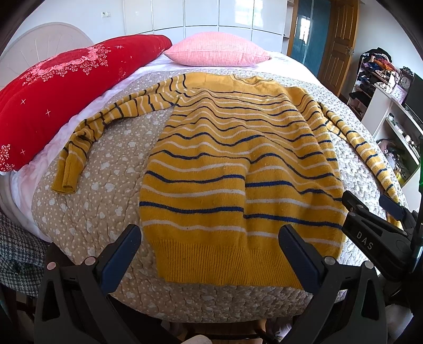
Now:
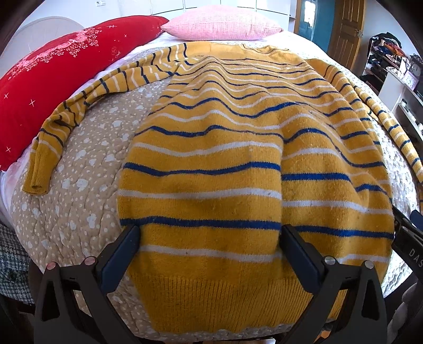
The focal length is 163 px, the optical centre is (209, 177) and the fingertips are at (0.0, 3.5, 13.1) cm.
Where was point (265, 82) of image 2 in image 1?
[245, 116]
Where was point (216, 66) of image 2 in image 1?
[208, 103]
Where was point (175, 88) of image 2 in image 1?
[177, 119]
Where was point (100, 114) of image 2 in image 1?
[117, 134]
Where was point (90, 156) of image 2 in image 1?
[114, 167]
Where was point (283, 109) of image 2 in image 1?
[252, 140]
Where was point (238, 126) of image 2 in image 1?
[219, 153]
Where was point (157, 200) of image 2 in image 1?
[167, 197]
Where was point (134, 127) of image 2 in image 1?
[147, 149]
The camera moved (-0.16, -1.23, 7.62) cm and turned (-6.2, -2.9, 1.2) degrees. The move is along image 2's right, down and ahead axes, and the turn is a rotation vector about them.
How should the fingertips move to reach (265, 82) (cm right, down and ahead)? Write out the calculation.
Match in image 1: (245, 116)
Lens distortion: too large to triangulate
Depth by eye: about 20.5 cm
Right of the camera: about 8.3 cm
Down from the camera: about -14.3 cm
Offset = (right, down, depth) - fingertips = (8.3, -14.3, 20.5) - (0.0, 3.5, 13.1) = (8.3, -17.8, 7.4) cm
Between the fingers? no
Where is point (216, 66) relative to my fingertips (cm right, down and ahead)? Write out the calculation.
Match in image 1: (208, 103)
Lens distortion: too large to triangulate
Depth by eye: about 20.3 cm
Right of the camera: about 1.0 cm
Down from the camera: about -16.6 cm
Offset = (right, down, depth) - fingertips = (1.0, -16.6, 20.3) - (0.0, 3.5, 13.1) = (1.0, -20.1, 7.2) cm
Between the fingers? no
